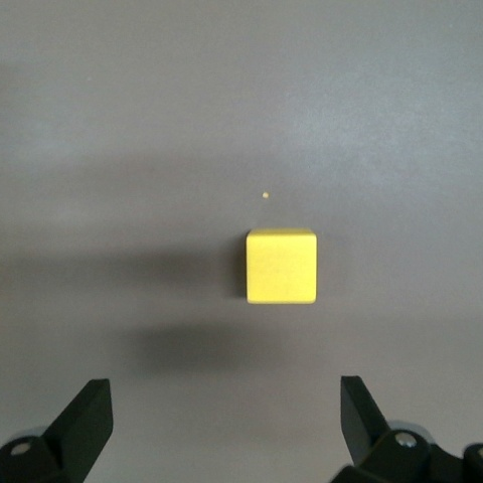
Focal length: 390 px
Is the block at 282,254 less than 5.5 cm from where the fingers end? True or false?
false
